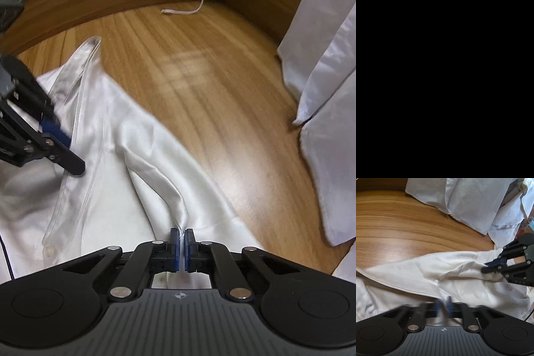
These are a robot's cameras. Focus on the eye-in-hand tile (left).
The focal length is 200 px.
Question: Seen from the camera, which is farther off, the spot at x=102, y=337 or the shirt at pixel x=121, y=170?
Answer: The shirt at pixel x=121, y=170

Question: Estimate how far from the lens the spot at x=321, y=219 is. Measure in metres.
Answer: 0.204m

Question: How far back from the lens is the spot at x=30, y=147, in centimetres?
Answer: 12.3cm

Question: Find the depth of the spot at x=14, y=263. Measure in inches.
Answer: 6.6in

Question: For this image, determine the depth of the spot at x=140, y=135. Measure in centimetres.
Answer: 22.2cm

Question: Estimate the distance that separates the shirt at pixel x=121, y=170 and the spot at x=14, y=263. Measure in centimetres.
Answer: 17.5cm

